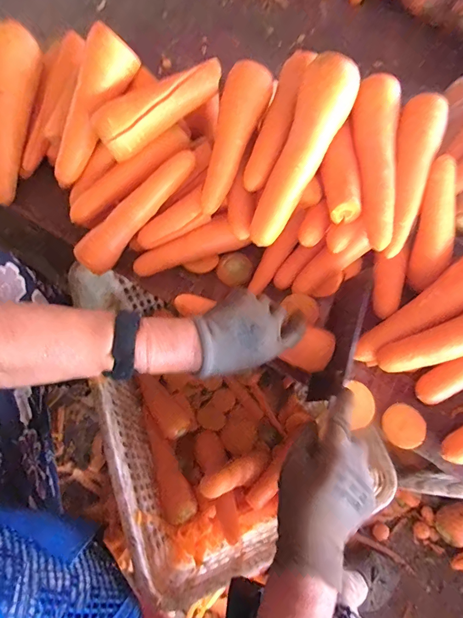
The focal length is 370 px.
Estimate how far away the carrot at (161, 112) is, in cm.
48.2
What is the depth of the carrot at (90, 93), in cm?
50.3
